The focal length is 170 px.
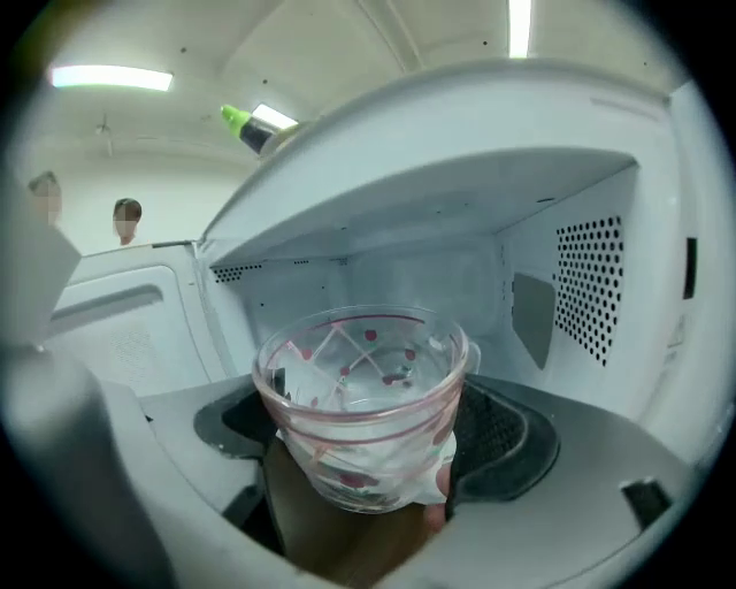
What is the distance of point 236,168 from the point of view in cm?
229.4

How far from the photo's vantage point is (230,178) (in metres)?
2.247

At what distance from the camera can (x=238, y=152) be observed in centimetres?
191.0

